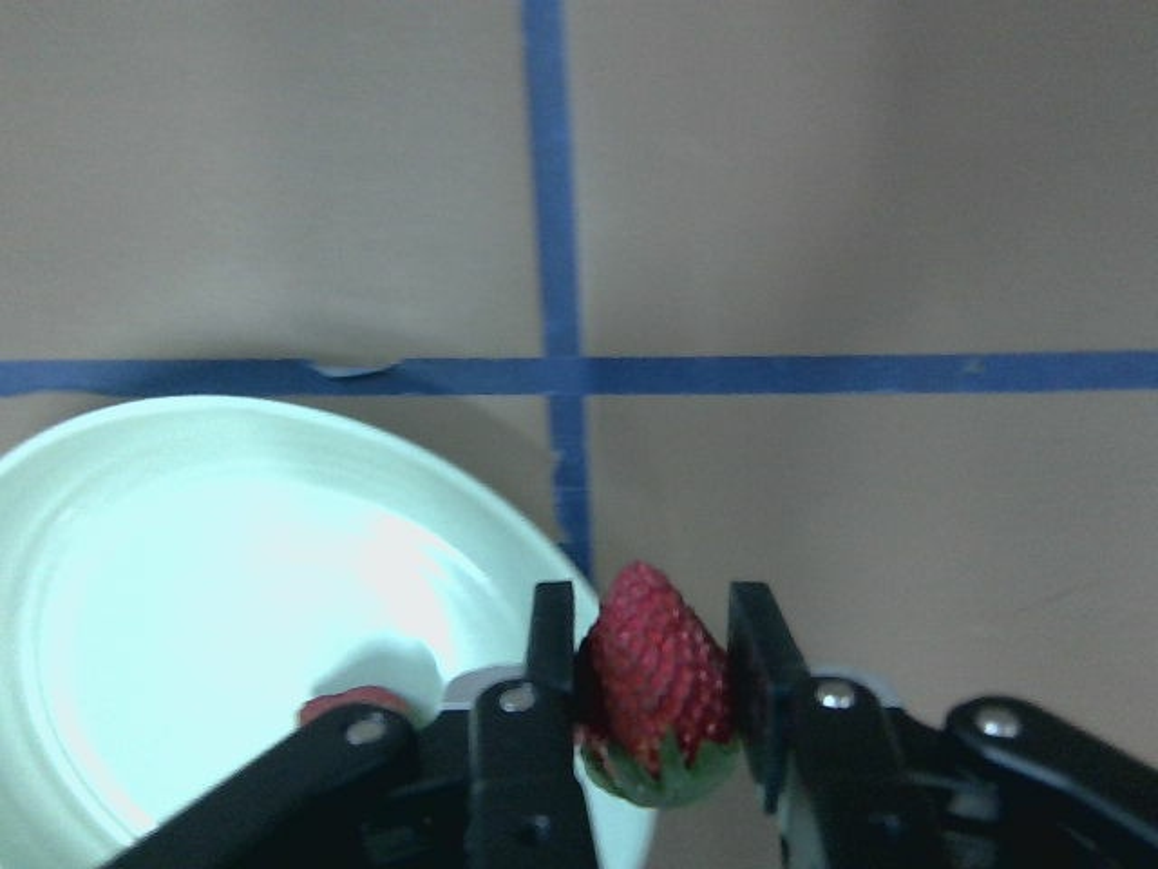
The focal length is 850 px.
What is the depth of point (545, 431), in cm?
21.7
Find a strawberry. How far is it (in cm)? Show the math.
Pixel: (654, 697)
Edges: (636, 564), (663, 807)
Size in pixels = √((663 − 636)² + (807 − 564)²) = 244 px
True size ≈ 4.3 cm
Distance from the camera = focal length × true size ÷ size in pixels = 850 × 4.3 ÷ 244 = 15.0 cm
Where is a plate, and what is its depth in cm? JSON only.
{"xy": [219, 562], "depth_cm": 22.7}
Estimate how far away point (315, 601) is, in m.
0.230
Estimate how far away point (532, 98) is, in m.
0.194
